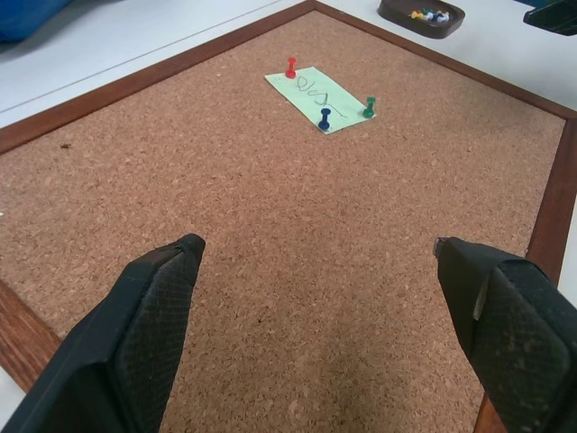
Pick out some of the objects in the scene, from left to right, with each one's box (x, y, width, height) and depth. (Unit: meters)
1. cork board: [0, 13, 563, 419], 0.167 m
2. green paper note: [265, 67, 105, 67], 0.277 m
3. blue push pin: [318, 108, 13, 23], 0.244 m
4. green push pin: [362, 97, 14, 21], 0.263 m

